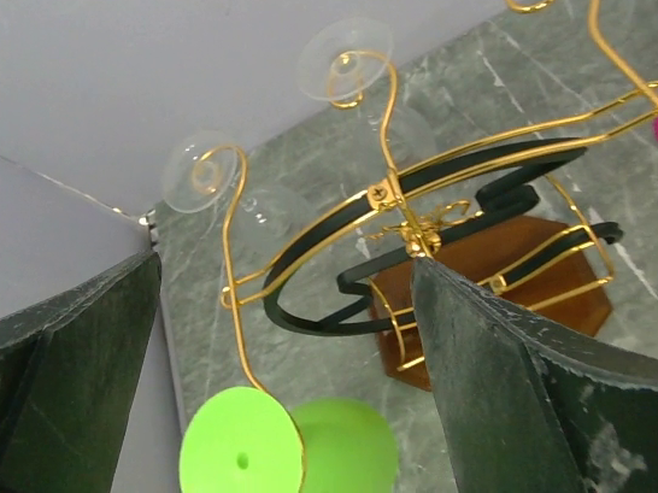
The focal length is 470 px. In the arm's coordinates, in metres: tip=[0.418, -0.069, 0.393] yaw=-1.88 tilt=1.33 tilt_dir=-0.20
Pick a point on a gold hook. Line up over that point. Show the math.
Gold hook: pixel (632, 74)
Where the gripper would land: (454, 377)
Offset right in the image ≈ 0.136 m
Offset up in the image ≈ 0.111 m
Image right, in the arm's axes = (cos(yaw), sin(yaw)) = (cos(-1.88), sin(-1.88)) = (-0.304, -0.953)
Image up, in the arm's axes = (-sin(yaw), cos(yaw)) = (0.953, -0.304)
Move = offset right × image right + offset up × image up = 0.136 × (-0.304, -0.953) + 0.111 × (0.953, -0.304) = (0.064, -0.163) m
Goal = tip + move = (0.418, -0.069) + (0.064, -0.163) = (0.482, -0.232) m
Length of the move = √(0.064² + (-0.163)²) = 0.175 m
Lined up already (within 0.02 m)? 0.175 ≥ 0.02, so no
